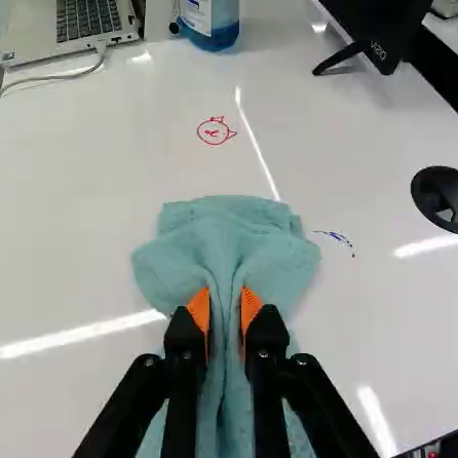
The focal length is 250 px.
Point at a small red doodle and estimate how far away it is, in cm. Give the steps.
Location: (214, 130)
Edge pixels: (202, 139), (225, 124)
Size in the image = sqrt((225 - 202)^2 + (139 - 124)^2) = 27 px
True size: about 3.6 cm
Depth = focal length * true size / size in the image = 250 * 3.6 / 27 = 33.3 cm
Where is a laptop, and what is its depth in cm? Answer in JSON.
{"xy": [44, 30], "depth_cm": 38.7}
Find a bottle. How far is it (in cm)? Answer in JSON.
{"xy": [208, 21], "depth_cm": 33.7}
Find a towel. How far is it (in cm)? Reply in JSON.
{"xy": [223, 243], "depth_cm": 21.3}
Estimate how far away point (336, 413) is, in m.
0.098
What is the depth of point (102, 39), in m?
0.371
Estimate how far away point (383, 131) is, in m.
0.306
